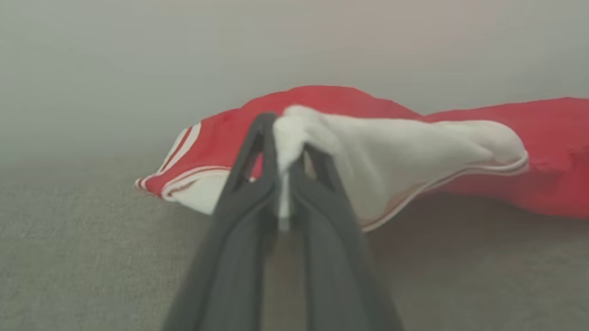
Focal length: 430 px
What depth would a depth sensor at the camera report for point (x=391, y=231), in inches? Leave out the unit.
11.4

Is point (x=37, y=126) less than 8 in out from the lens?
No

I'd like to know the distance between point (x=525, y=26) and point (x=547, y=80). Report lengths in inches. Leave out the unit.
4.2

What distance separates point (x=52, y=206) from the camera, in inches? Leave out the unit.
12.5

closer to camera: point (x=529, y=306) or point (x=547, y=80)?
point (x=529, y=306)

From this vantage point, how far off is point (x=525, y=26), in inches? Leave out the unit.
21.3

